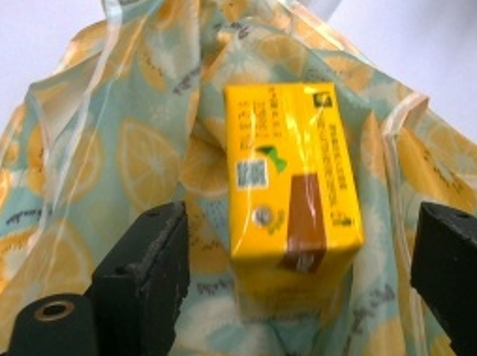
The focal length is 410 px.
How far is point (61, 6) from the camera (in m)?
0.30
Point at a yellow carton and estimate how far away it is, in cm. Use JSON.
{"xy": [293, 175], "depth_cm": 14.2}
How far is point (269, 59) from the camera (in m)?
0.22
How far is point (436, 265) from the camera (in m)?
0.09
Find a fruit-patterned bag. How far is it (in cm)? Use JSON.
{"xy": [104, 169], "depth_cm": 15.8}
